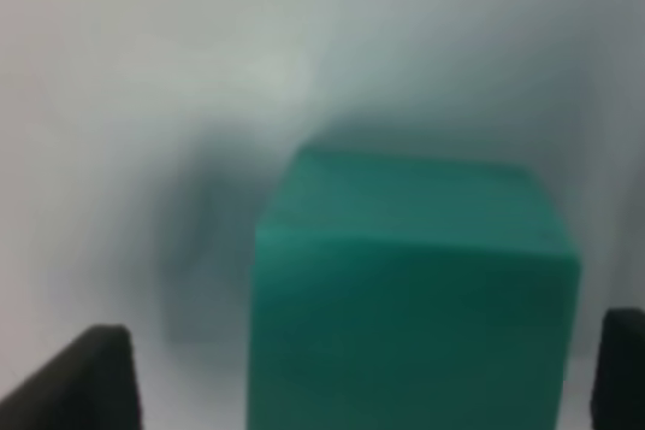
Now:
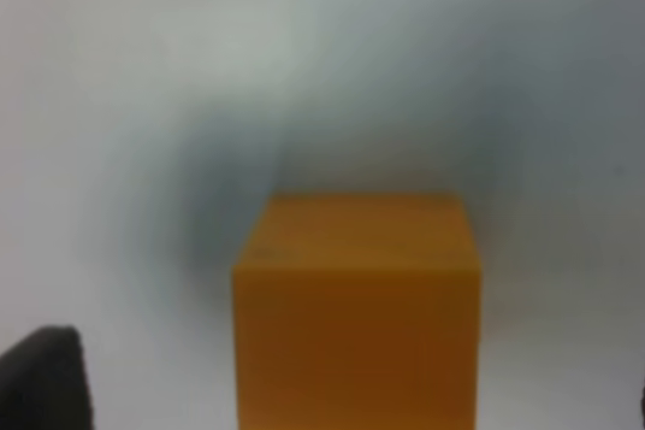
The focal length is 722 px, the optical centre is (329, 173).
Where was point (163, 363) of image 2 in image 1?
out of view
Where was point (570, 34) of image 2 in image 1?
out of view
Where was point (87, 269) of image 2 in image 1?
out of view
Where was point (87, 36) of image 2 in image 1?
out of view
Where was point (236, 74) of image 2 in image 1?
out of view
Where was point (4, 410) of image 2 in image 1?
on the gripper
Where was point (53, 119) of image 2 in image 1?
out of view
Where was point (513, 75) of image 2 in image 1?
out of view
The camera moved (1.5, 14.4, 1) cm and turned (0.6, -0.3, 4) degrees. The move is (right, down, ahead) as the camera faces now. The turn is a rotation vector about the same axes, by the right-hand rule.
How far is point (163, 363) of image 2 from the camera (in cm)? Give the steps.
In image 1: out of view, so can't triangulate
Depth by eye ≈ 16.1 cm
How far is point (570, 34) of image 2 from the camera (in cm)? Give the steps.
In image 1: out of view, so can't triangulate
Depth by eye ≈ 13.8 cm
